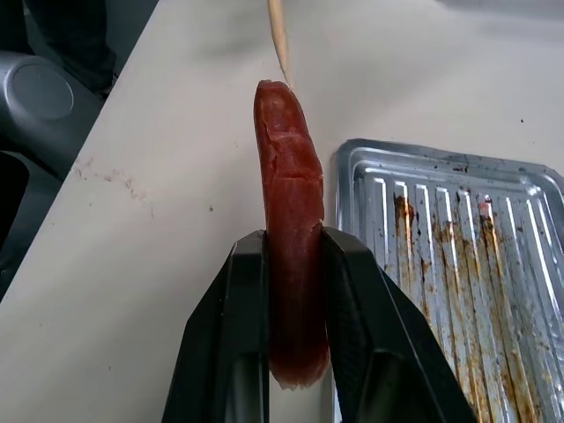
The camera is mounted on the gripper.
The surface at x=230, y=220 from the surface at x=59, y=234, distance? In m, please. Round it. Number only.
0.08
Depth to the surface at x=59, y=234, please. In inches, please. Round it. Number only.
6
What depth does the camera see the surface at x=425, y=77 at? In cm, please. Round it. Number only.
25
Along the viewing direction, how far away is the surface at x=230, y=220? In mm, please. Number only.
179
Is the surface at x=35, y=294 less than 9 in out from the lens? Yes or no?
yes
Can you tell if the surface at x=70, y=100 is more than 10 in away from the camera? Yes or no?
yes
